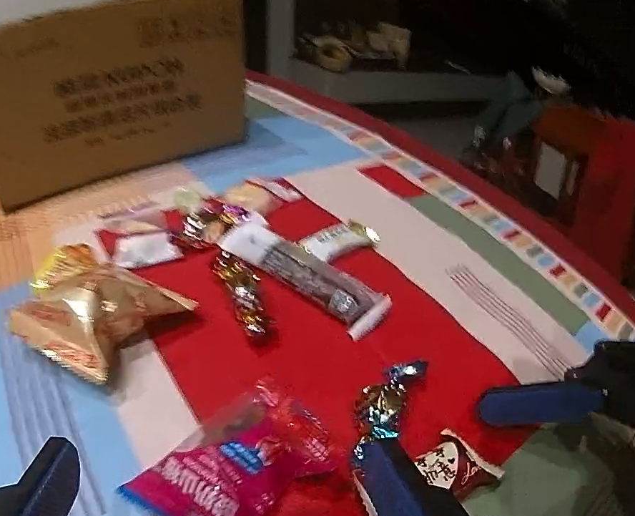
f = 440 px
Quick one: depth of the surface at column 395, row 445?
about 4.2 inches
Which sits further from the lens, the surface at column 289, row 425 or the surface at column 402, row 212?
the surface at column 402, row 212
Work out how far the surface at column 109, row 78 is from the camera's viewpoint.
about 11.5 inches
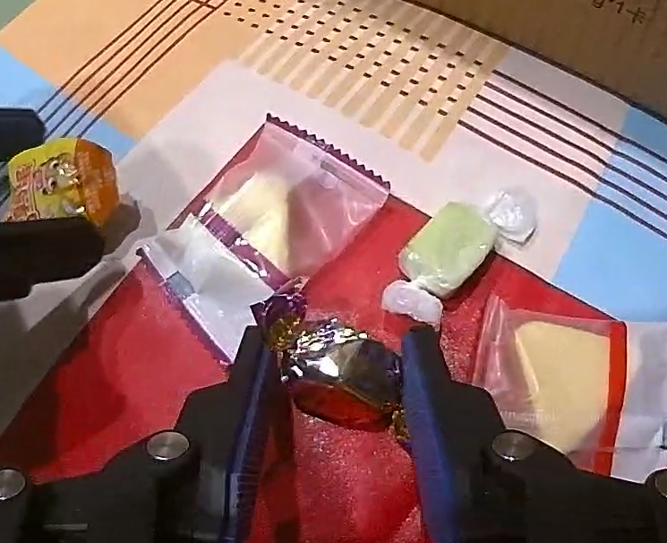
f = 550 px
Quick one: depth of the surface at column 259, row 427?
about 3.9 inches
Which sits further from the lens, the surface at column 16, row 228 or the surface at column 418, row 132?
the surface at column 418, row 132
Work out how far the surface at column 30, row 363 is from the camera's viewpoint.
about 5.5 inches
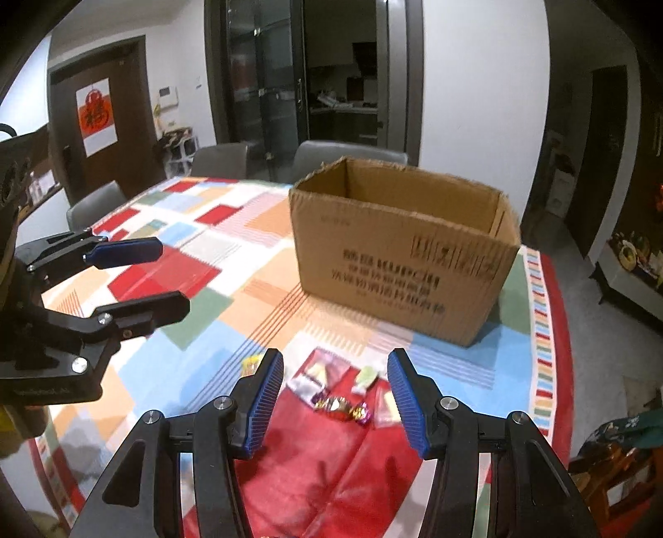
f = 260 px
Quick one: depth of the surface at column 237, row 132?
about 65.5 inches
Which sits further from the lens, the surface at column 514, row 180 or the surface at column 167, row 311?
the surface at column 514, row 180
Work out how far the surface at column 314, row 102 is from the camera's viewpoint.
about 112.6 inches
